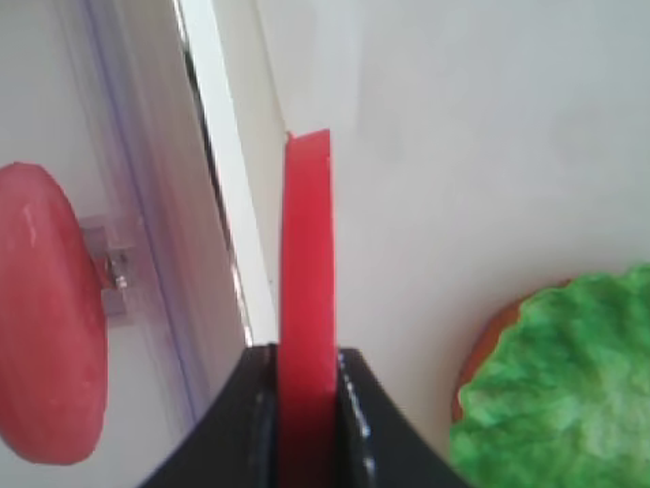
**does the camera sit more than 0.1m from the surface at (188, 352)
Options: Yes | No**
Yes

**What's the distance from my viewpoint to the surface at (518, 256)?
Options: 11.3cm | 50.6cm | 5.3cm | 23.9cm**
23.9cm

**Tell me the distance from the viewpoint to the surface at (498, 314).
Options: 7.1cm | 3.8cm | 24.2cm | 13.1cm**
24.2cm

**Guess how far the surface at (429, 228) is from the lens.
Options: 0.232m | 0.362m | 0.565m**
0.232m

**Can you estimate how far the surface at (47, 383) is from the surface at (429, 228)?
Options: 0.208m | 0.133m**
0.133m

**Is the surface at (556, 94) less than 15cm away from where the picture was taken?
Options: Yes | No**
No

